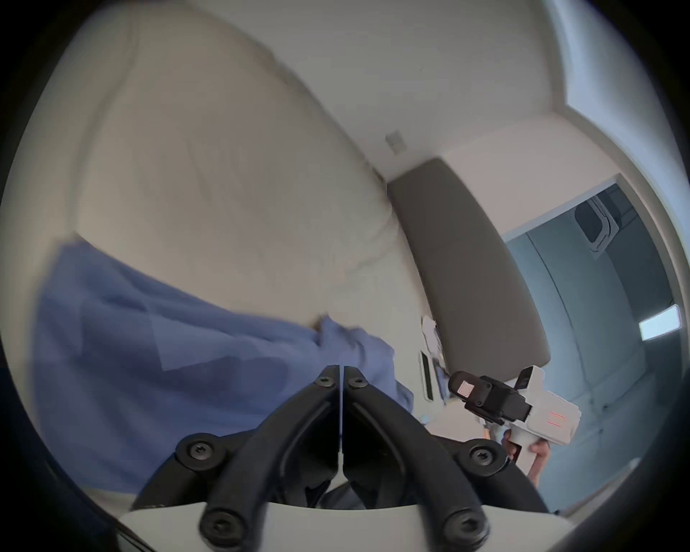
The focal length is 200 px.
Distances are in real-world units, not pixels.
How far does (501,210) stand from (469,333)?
77.1 centimetres

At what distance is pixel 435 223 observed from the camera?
1.138 metres

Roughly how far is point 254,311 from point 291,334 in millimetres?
47

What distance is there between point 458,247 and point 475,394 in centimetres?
95.0

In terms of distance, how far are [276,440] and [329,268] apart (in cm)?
32.7

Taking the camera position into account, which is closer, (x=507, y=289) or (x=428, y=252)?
(x=507, y=289)

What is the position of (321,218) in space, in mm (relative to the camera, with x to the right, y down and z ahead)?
(-51, -125, 425)

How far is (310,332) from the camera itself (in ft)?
0.780

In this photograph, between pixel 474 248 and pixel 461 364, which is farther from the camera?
pixel 474 248

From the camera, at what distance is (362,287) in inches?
17.91

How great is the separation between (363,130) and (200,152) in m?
1.275

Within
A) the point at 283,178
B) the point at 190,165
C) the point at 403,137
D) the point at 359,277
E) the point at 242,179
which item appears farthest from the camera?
the point at 403,137

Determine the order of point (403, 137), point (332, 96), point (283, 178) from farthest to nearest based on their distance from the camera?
point (403, 137)
point (332, 96)
point (283, 178)

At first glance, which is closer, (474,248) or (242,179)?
(242,179)

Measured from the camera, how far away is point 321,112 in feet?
3.297

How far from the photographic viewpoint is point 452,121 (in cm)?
105.0

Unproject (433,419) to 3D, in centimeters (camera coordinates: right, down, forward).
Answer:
(27.0, 43.5, 48.8)

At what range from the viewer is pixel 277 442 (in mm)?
46

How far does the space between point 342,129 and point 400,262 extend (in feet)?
3.176

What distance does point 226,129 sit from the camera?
0.258 m

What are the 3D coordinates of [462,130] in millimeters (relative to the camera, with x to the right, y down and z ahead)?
(866, -1082, 1099)

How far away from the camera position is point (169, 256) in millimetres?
139

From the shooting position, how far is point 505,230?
0.915 meters
